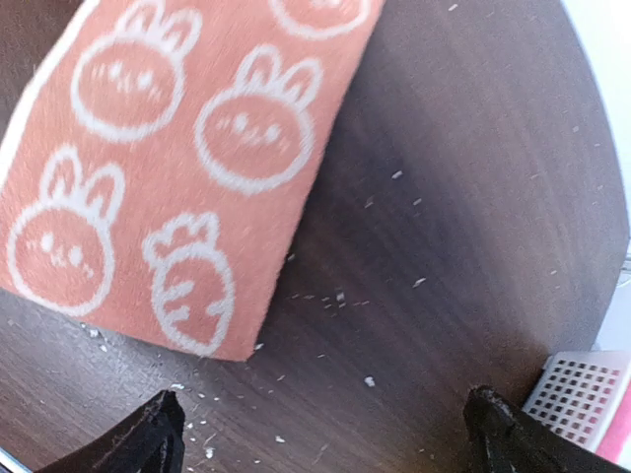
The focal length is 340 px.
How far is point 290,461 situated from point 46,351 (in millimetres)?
153

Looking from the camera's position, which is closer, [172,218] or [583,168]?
[172,218]

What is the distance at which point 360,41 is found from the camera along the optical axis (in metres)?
0.158

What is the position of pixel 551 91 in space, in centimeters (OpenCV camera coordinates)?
(24.8, -15.4, 27.7)

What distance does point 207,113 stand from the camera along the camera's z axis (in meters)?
0.132

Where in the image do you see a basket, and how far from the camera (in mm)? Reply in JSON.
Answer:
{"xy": [582, 395], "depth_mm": 224}

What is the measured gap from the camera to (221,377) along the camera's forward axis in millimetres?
155

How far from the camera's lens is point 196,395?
149 millimetres

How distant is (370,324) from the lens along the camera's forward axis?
0.190 meters

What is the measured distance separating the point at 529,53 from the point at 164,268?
1.194 ft

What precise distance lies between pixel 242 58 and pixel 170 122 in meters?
0.044

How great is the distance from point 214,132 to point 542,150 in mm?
294

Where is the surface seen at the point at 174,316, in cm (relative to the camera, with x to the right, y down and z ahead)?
(-6.7, 3.7, 13.9)

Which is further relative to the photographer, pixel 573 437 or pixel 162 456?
pixel 573 437

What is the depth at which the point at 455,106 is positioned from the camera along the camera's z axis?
0.210 m

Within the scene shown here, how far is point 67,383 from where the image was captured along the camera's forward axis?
0.120m

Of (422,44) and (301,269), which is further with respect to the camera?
(422,44)

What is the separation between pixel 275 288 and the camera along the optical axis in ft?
0.538
